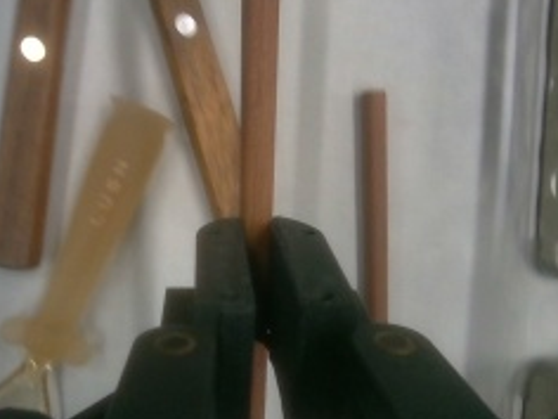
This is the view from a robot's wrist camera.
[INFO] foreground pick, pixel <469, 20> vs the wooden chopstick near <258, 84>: The wooden chopstick near <258, 84>
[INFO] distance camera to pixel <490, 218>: 20.0 centimetres
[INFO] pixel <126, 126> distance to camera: 14.1 centimetres
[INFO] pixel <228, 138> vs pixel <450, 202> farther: Pixel <450, 202>
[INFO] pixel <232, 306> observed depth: 7.2 centimetres
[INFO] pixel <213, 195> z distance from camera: 15.6 centimetres
